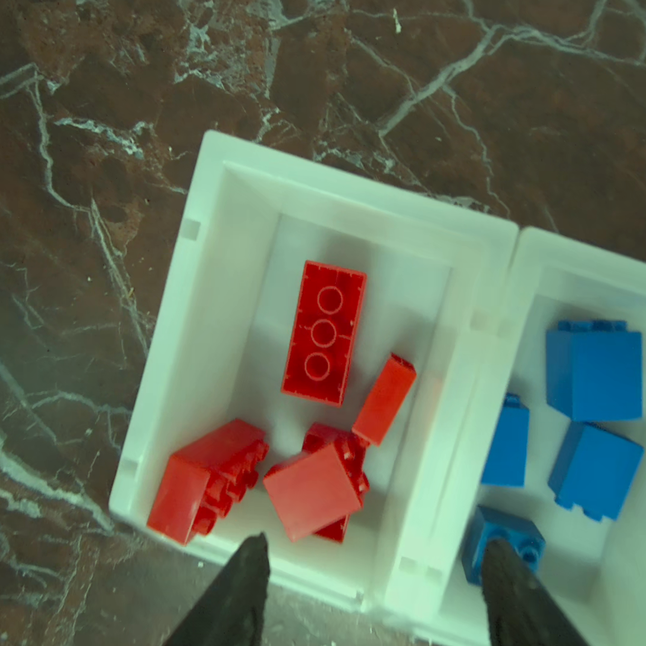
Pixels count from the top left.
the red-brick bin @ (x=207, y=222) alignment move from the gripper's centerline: left: 58 millimetres; up: 51 millimetres
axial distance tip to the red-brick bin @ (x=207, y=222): 90 millimetres
